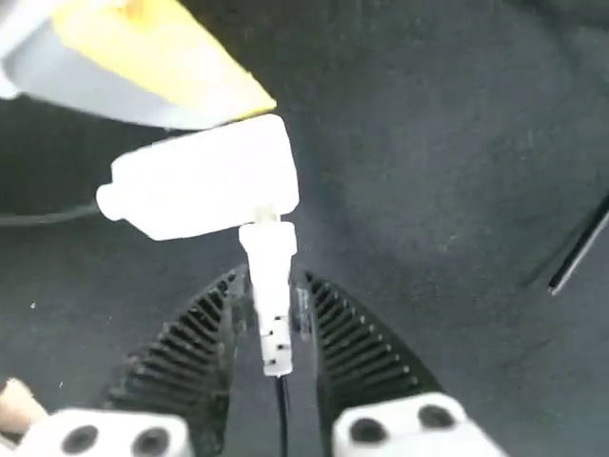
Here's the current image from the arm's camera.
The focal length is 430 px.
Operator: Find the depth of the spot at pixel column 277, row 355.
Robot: 132mm.
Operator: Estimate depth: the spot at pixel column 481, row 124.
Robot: 166mm.
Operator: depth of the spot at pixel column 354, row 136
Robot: 168mm.
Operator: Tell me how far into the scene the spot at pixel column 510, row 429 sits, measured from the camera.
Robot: 238mm.
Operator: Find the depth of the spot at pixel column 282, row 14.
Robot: 150mm.
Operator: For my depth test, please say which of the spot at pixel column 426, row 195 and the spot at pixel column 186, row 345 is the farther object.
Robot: The spot at pixel column 426, row 195.
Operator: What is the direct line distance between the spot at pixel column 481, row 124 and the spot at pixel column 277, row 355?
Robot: 115mm.
